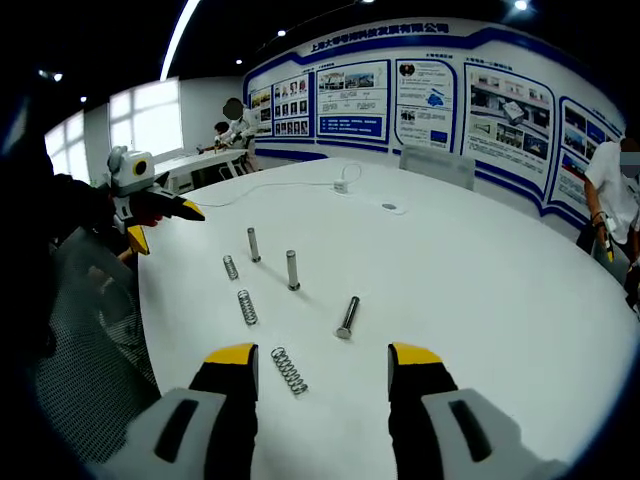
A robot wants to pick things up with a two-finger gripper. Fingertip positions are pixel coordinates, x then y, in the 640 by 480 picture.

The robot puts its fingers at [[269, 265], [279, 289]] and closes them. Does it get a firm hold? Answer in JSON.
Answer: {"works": false, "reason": "misses"}

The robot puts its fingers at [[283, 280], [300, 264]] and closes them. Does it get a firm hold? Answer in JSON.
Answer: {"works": true}

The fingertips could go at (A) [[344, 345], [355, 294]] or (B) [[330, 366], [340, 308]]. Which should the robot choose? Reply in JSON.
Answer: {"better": "A", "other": "slips"}

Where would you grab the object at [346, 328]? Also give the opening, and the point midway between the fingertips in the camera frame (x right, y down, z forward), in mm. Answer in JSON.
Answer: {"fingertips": [[337, 314], [362, 321]], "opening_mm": 32, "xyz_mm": [32, 86, 241]}

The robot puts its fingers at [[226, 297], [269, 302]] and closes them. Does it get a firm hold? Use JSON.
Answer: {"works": true}

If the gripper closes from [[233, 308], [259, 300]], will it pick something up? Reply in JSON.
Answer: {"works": true}

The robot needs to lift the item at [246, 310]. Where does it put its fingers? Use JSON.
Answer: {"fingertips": [[233, 312], [260, 303]]}

